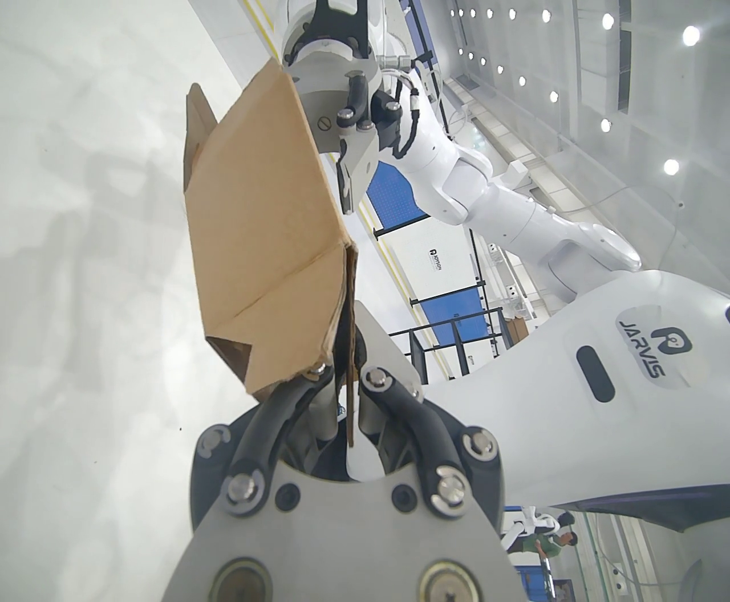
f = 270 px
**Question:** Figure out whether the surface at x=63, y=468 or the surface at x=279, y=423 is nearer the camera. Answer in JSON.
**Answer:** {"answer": "surface at x=279, y=423"}

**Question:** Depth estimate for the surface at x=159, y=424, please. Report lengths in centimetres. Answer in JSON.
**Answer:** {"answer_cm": 24.2}

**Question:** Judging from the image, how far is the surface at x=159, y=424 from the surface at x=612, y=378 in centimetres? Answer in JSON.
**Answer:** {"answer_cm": 46.2}

